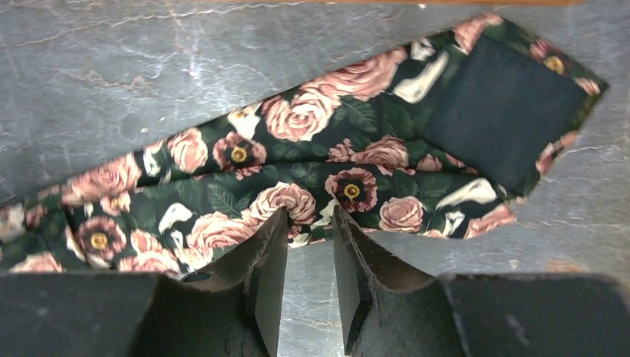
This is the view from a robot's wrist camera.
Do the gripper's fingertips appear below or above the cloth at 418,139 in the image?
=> below
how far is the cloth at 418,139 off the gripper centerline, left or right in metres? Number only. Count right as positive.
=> 0.05
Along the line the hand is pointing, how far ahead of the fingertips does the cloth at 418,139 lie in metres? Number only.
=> 0.02
